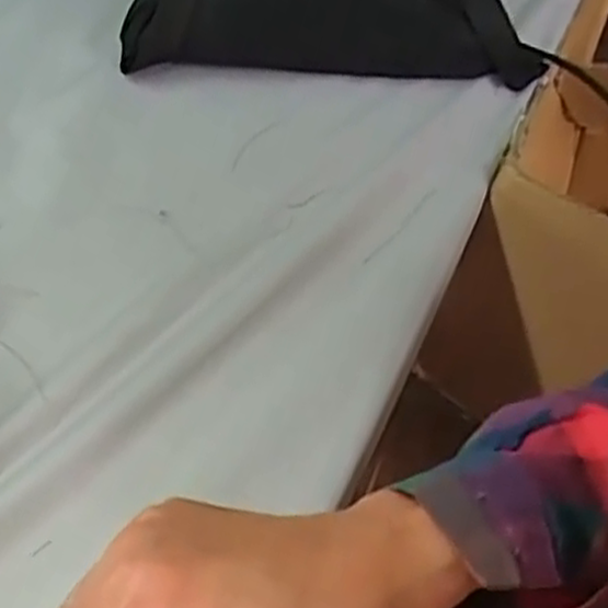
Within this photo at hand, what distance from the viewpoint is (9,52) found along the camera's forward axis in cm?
67.3

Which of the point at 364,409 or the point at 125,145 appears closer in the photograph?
the point at 364,409

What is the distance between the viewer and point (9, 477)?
1.421 feet

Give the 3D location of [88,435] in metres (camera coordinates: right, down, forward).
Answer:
(-0.115, 0.070, 0.454)

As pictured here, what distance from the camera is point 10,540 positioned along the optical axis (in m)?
0.412

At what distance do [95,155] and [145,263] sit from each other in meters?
0.105

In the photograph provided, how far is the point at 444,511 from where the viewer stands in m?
0.260

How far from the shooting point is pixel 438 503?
26.2 cm

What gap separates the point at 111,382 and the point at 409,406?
14.35 inches

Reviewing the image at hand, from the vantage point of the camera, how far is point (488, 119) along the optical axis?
63.0cm

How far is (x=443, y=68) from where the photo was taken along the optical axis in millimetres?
632

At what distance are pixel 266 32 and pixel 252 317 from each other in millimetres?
244

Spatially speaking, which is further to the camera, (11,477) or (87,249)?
(87,249)

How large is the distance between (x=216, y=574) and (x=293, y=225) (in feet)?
1.121

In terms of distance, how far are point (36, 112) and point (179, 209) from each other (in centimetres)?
15.4

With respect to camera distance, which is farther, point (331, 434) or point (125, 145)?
point (125, 145)

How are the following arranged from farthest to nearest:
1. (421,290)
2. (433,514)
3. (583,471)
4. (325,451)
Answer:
(421,290)
(325,451)
(583,471)
(433,514)

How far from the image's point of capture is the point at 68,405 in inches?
18.19

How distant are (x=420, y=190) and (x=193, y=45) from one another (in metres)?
0.208

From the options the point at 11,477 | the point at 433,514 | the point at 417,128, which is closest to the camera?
the point at 433,514

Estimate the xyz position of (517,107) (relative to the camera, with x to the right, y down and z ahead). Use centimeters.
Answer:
(15.7, -14.5, 63.2)

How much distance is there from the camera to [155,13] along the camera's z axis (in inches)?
24.17

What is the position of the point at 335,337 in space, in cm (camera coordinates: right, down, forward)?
(1.9, 2.0, 51.5)
